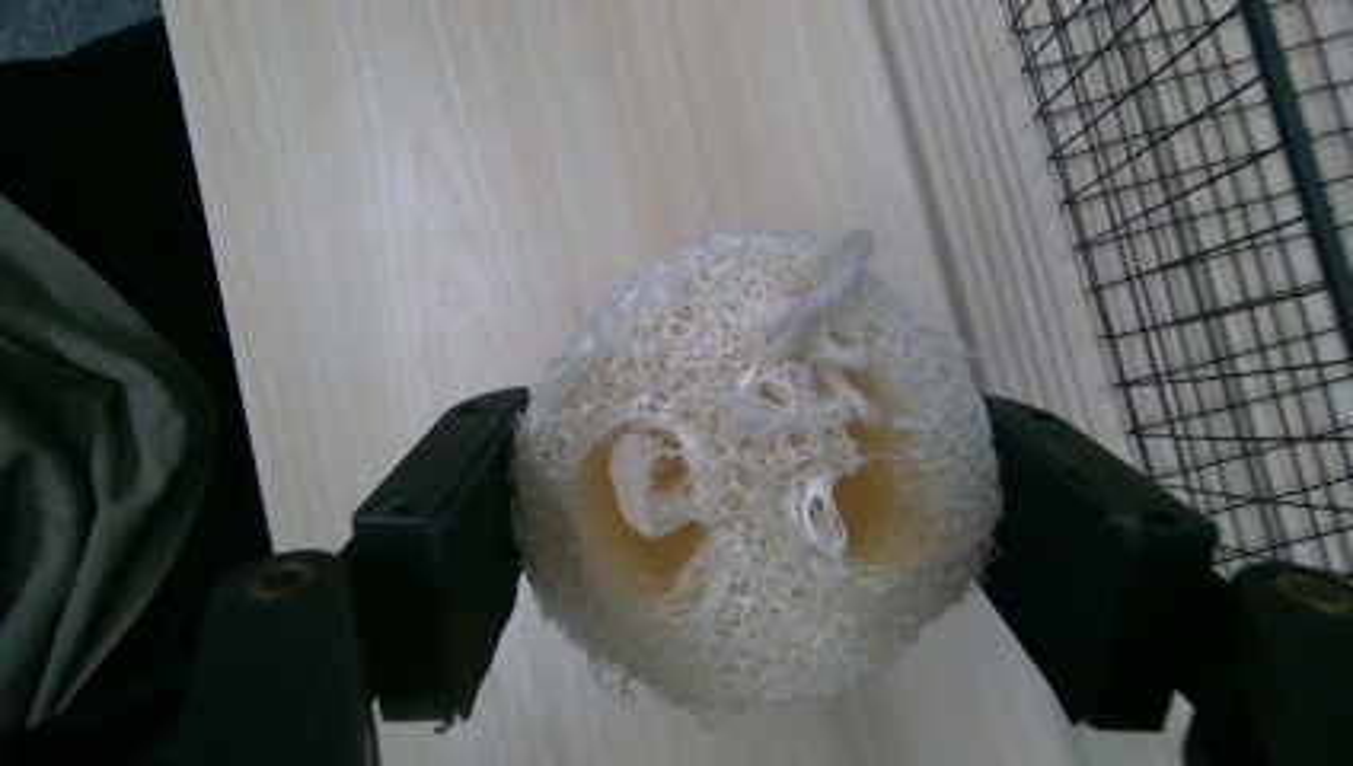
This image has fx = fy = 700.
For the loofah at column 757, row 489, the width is 52 mm.
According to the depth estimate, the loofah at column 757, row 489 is 72 mm from the camera.
